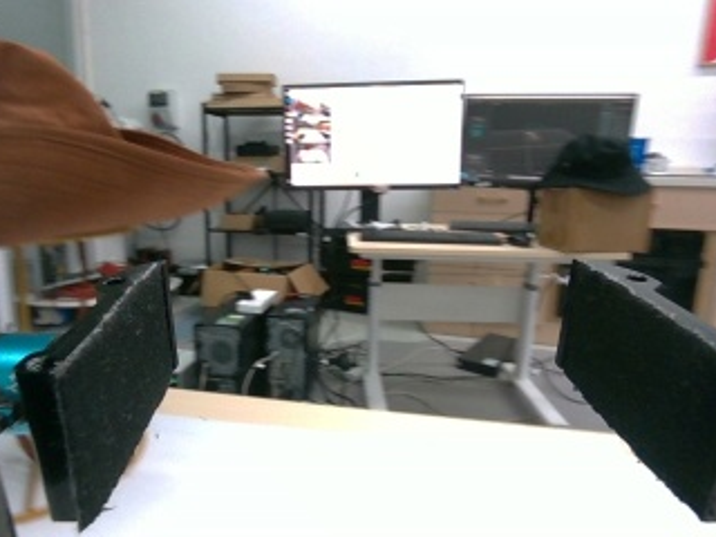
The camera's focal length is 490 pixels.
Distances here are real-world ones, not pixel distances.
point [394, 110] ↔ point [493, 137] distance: 0.39 m
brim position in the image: [66, 168]
